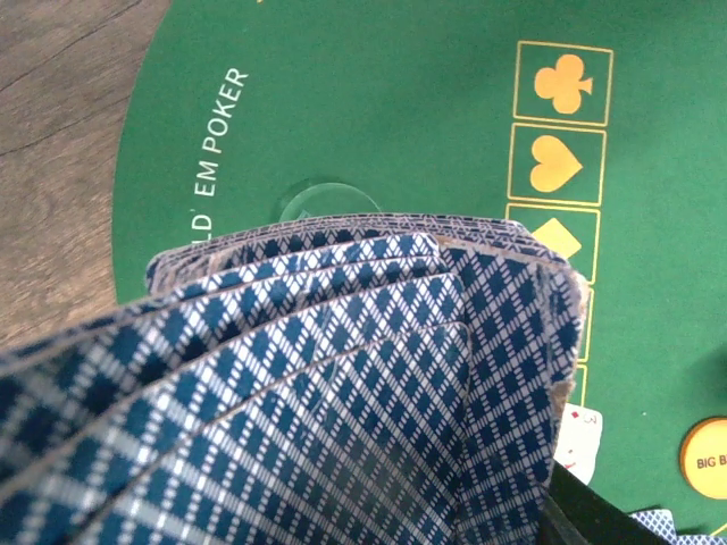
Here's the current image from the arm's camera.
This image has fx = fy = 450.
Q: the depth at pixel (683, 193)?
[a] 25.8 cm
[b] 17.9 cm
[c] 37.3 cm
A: a
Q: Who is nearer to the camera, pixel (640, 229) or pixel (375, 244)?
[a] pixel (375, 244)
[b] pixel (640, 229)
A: a
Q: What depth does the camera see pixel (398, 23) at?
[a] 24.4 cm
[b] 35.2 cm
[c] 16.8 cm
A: a
